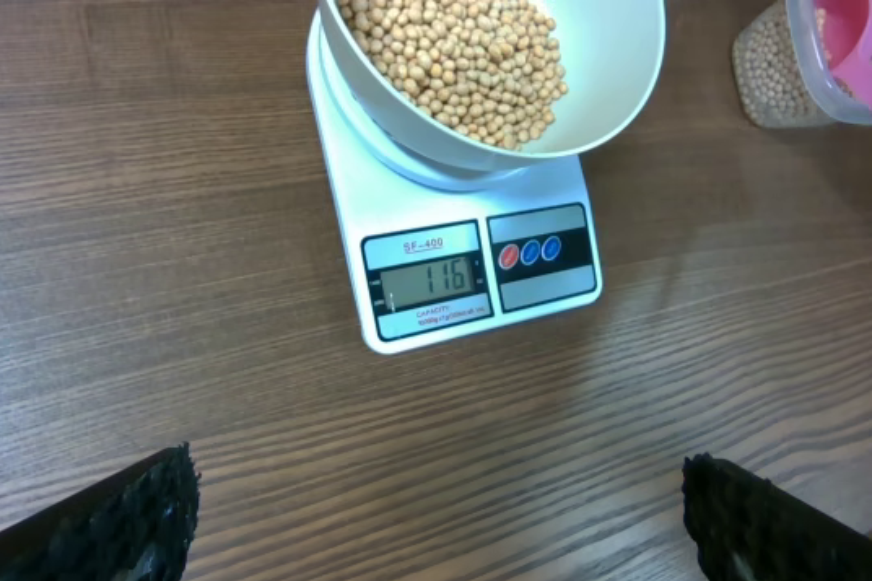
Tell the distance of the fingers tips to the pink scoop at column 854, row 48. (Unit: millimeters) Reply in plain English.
From the fingertips, the distance to the pink scoop at column 854, row 48 comes to 404 millimetres.
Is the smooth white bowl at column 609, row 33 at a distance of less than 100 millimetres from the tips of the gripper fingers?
No
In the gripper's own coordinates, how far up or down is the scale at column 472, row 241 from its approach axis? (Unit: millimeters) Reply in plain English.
The TCP, moving up or down in the gripper frame to center on the scale at column 472, row 241, needs to go 31 millimetres down.
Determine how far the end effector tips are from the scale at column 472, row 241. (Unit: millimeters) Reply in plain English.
Distance from the claw tips to the scale at column 472, row 241 is estimated at 208 millimetres.
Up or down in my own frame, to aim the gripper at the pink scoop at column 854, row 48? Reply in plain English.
In the gripper's own frame, pointing straight at the pink scoop at column 854, row 48 requires the gripper to move up.
